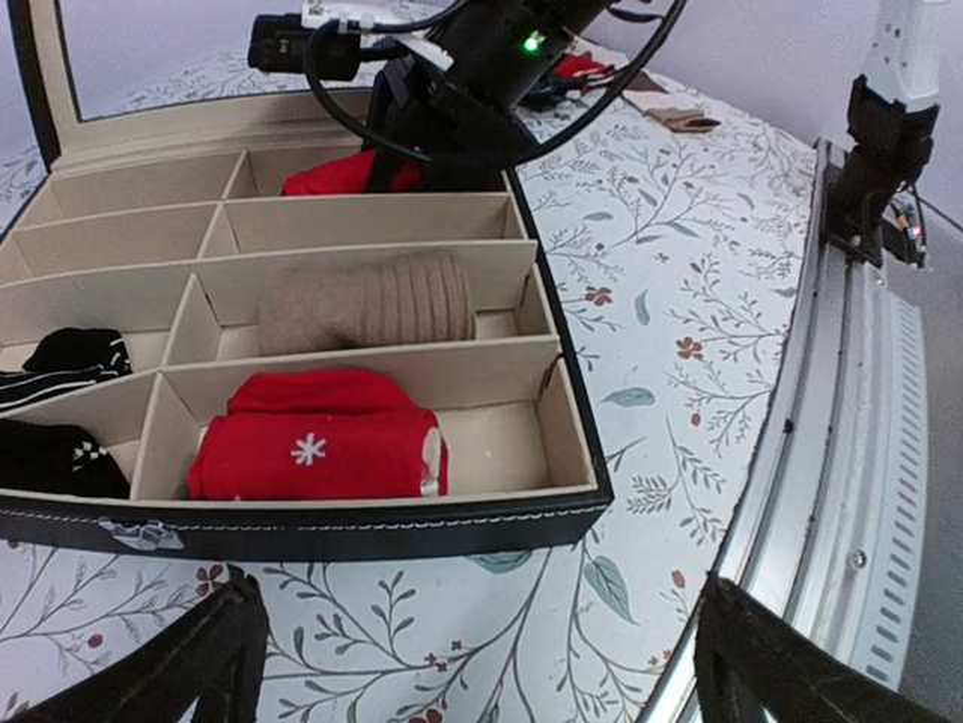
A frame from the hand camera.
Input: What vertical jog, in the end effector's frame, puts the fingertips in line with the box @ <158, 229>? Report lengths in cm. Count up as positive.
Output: 4
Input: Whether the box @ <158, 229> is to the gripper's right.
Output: no
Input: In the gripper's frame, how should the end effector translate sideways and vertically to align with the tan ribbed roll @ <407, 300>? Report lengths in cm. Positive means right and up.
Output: -3, 2
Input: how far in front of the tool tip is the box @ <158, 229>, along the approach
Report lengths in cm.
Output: 20
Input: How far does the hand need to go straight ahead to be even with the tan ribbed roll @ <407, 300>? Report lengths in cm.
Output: 13
